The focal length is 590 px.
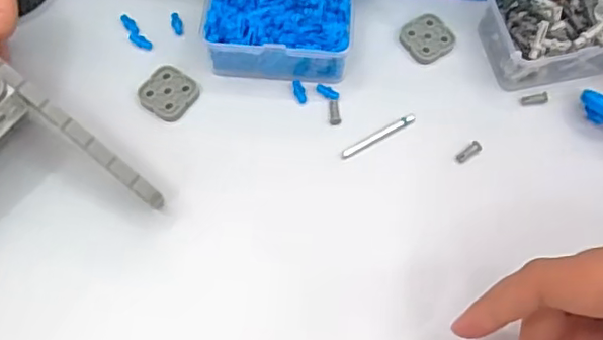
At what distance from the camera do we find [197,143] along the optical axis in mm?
295

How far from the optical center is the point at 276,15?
296 millimetres

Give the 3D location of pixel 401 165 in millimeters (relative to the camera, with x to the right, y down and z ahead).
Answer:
(49, -2, 292)

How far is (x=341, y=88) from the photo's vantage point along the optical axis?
307mm

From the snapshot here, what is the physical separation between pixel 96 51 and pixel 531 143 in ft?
0.749

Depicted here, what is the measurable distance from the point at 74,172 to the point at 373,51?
163 millimetres

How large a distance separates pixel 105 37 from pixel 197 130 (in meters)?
0.073

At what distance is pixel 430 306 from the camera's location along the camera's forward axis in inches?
10.58

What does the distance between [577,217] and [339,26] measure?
150 mm

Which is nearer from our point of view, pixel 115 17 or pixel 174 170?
pixel 174 170

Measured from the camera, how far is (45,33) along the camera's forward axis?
12.41 inches

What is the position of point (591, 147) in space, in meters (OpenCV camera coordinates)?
(0.148, -0.012, 0.297)

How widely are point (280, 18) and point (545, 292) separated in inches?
7.06

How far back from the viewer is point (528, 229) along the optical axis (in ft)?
0.927

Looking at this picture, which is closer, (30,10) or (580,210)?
(580,210)

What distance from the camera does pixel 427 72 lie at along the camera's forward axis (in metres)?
0.310

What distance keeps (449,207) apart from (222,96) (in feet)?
0.417

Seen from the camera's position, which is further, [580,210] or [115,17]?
[115,17]

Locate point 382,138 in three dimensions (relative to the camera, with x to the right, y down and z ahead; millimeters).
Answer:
(41, -16, 296)

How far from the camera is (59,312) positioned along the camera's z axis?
0.268 meters

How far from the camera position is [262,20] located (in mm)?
294
